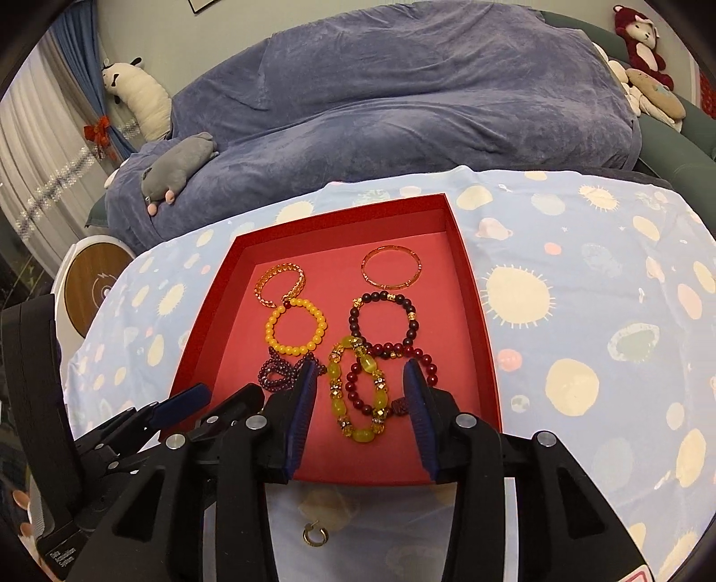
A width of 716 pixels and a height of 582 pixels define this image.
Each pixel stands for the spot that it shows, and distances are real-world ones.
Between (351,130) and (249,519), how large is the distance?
89.0cm

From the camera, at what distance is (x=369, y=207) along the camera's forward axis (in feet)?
0.870

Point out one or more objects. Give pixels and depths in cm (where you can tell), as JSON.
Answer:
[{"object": "red box", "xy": [479, 314], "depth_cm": 16.2}, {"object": "yellow bead bracelet", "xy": [296, 325]}]

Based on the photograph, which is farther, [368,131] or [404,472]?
[368,131]

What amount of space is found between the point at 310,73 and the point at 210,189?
652 mm

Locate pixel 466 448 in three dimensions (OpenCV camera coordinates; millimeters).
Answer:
(31, 42, 67)

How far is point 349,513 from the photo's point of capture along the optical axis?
144 millimetres

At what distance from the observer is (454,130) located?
2.127 ft

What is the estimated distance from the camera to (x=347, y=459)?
0.169 metres

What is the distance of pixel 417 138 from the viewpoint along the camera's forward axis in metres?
0.674

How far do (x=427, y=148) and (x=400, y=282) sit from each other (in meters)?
0.619

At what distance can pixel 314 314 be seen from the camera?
253mm

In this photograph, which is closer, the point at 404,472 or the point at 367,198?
the point at 404,472

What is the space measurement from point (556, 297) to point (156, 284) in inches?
22.95

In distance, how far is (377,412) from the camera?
17.8 cm

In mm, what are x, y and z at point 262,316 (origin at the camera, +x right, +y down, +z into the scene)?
(-100, 16, 275)

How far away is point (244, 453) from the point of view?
6.2 cm

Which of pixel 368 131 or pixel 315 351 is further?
pixel 368 131
